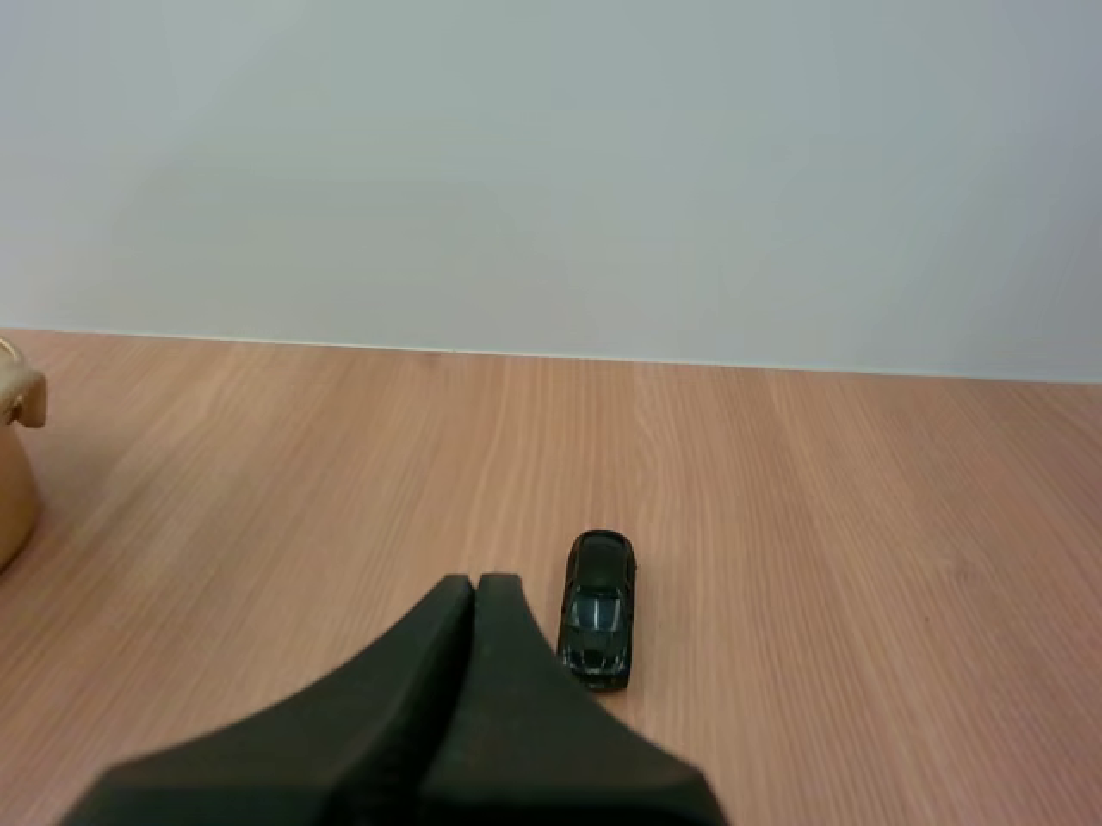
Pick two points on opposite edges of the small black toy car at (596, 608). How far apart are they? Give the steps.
Real size ≈ 2.6 cm
Edge pixels: (562, 607), (632, 611)
Size in the image = √((632 - 562)² + (611 - 607)²) = 70 px
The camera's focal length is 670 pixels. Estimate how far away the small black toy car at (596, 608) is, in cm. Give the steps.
Distance from the camera = focal length × real size / size in the image = 670 × 2.6 / 70 = 24.9 cm
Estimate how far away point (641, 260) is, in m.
0.39
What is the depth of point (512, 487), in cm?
32.8
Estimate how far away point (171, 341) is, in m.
0.44
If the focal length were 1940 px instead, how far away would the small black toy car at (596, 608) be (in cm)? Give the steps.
Distance from the camera = focal length × real size / size in the image = 1940 × 2.6 / 70 = 72.1 cm
